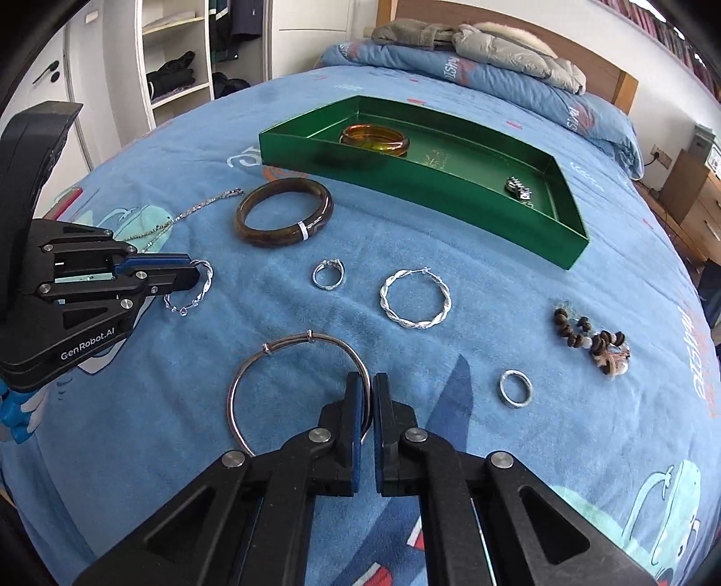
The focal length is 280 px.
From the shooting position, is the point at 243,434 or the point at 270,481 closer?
the point at 270,481

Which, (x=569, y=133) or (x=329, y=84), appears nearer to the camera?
(x=329, y=84)

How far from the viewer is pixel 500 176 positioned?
0.27 metres

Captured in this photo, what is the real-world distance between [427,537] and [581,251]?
0.22m

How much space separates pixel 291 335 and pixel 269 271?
0.157ft

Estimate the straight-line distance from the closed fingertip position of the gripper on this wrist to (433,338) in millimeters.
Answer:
40

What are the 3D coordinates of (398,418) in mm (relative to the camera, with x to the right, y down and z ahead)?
(10, 35, 84)

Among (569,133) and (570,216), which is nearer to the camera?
(570,216)

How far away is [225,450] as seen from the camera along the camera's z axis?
0.10 metres

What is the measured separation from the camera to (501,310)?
153 millimetres

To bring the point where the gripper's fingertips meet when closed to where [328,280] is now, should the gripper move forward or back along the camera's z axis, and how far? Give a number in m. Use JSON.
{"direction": "forward", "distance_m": 0.030}

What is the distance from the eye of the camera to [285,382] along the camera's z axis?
124 millimetres

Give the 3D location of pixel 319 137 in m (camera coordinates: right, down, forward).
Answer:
(-0.056, -0.200, 0.280)

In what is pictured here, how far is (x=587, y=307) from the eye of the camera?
164 mm

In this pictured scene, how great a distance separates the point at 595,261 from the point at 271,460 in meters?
0.30

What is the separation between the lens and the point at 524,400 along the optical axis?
0.402ft

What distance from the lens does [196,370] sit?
12.5 cm

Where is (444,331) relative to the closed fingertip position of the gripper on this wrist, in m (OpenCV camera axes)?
(0.040, -0.024, 0.013)

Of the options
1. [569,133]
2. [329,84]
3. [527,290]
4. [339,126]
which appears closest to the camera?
[527,290]

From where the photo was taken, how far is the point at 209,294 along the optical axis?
152 millimetres

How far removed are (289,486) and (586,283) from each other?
0.806 ft

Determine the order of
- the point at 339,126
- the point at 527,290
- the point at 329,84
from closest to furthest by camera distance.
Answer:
the point at 527,290
the point at 339,126
the point at 329,84

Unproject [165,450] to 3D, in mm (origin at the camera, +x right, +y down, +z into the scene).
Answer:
(-103, 73, 99)

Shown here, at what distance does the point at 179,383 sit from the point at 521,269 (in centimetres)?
22.8

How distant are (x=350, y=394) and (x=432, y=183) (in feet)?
0.54

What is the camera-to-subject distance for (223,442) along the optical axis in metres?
0.11

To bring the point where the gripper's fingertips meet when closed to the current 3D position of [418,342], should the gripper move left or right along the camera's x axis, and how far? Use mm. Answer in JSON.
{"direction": "right", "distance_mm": 25}
